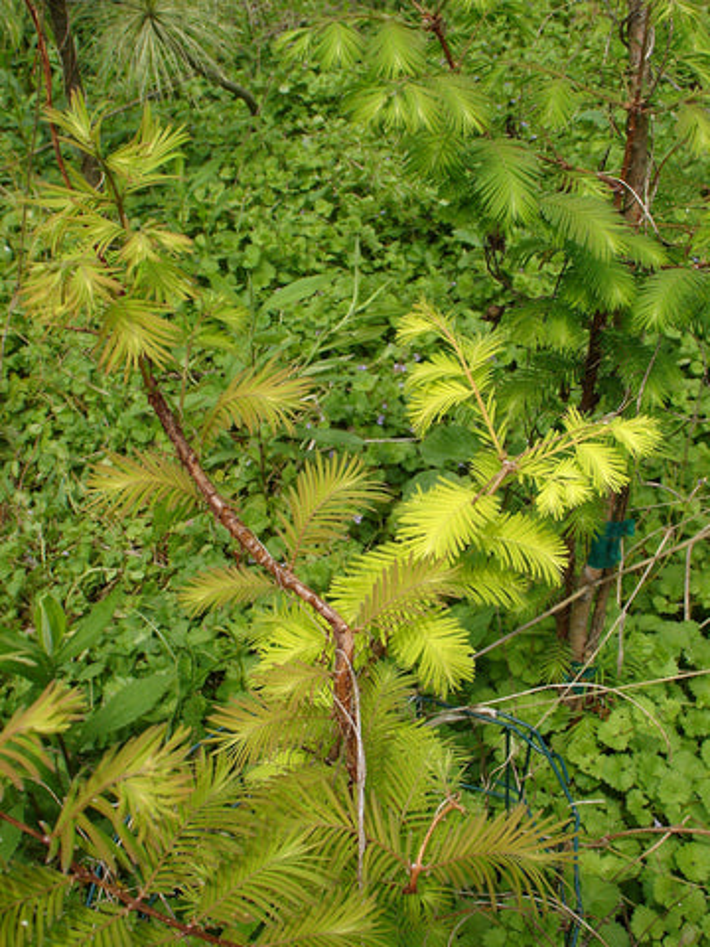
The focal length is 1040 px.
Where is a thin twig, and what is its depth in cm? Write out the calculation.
Position in the image: (428, 837)
Edge pixels: (403, 892), (454, 794)
Size in the image = sqrt((454 - 403)^2 + (892 - 794)^2) = 110 px
Physical size: about 7.1 cm
Depth = focal length * physical size / size in the image = 1040 * 7.1 / 110 = 67.1 cm
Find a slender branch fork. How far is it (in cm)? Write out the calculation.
Position in the image: (275, 569)
Edge pixels: (141, 364), (357, 782)
Size in the image = sqrt((357 - 141)^2 + (782 - 364)^2) = 471 px
Physical size: about 34.0 cm
Depth = focal length * physical size / size in the image = 1040 * 34.0 / 471 = 75.1 cm
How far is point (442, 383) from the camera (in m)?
0.893
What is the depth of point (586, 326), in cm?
109.3
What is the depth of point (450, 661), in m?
0.764
